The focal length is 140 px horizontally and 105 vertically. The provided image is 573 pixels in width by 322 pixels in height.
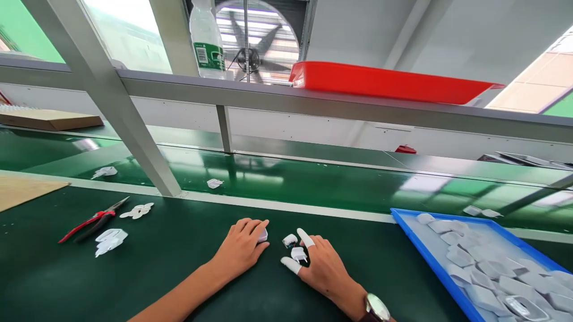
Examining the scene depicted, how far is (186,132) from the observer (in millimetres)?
1434

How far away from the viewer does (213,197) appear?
0.500m

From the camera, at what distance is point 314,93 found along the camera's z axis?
26.8 cm

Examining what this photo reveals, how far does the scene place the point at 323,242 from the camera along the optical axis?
1.087 feet

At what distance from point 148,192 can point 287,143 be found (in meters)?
1.610

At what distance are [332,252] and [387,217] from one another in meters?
0.297

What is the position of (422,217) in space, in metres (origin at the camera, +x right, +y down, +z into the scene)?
(0.462, 0.250, 0.477)

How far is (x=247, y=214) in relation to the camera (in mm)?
436

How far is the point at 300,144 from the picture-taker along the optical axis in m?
1.998

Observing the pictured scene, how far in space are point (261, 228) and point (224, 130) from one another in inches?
26.12

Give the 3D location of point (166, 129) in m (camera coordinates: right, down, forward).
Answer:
(-1.109, -0.391, 1.286)

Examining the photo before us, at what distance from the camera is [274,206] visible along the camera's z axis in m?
0.473

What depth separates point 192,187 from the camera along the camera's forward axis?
0.548 metres

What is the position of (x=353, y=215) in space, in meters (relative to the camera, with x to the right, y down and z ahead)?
(0.211, 0.227, 0.449)

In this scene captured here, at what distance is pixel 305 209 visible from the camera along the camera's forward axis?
445 mm

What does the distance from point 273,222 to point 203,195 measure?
0.281m
